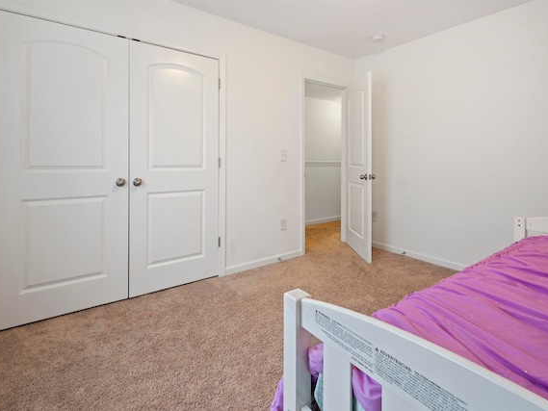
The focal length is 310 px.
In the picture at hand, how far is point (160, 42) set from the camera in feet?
7.76

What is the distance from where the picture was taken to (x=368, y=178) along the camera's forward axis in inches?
122

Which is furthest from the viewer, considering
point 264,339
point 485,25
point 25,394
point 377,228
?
point 377,228

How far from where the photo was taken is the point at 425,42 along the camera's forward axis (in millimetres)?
3069

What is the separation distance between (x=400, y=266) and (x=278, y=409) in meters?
2.50

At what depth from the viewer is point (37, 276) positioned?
2.02 meters

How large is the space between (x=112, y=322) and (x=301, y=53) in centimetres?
296

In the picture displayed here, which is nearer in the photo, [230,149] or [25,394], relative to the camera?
[25,394]

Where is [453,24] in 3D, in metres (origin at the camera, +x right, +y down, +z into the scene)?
(1.63, -1.65, 2.79)

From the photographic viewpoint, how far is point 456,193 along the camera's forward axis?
292cm

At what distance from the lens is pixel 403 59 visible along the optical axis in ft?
10.8

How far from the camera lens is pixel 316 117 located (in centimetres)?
528

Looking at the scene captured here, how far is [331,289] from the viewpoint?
2495 millimetres

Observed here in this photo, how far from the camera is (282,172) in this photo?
317 centimetres

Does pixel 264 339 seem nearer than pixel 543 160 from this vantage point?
Yes

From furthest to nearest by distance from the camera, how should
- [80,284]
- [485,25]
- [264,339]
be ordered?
[485,25] → [80,284] → [264,339]

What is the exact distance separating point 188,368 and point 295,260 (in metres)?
1.84

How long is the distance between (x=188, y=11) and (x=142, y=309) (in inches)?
91.1

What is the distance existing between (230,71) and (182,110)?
1.94ft

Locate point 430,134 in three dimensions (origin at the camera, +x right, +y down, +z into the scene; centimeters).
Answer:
(158, -72, 309)

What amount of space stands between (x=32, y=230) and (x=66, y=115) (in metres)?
0.76

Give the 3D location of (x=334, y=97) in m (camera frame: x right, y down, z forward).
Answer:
(1.04, -1.84, 5.27)
